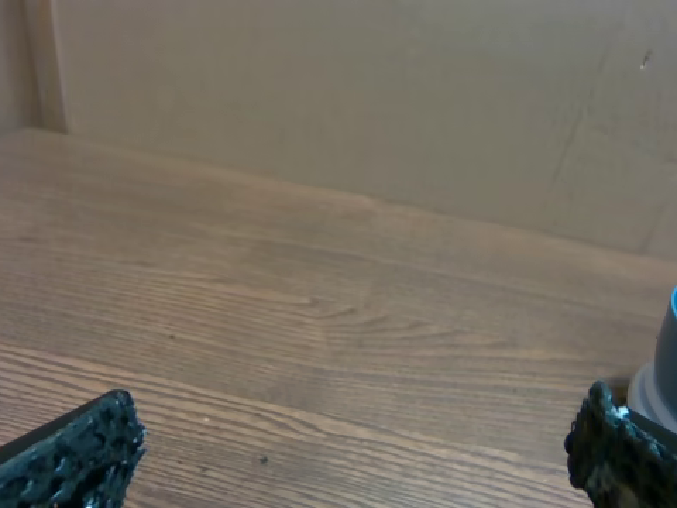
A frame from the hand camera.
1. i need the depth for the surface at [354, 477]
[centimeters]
26.9 centimeters
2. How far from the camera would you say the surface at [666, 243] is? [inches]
23.0 inches
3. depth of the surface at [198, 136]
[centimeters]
63.6 centimeters
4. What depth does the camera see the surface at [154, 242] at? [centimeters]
46.0 centimeters
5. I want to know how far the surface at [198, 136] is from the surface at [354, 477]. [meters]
0.511 meters
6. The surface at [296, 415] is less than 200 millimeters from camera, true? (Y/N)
N
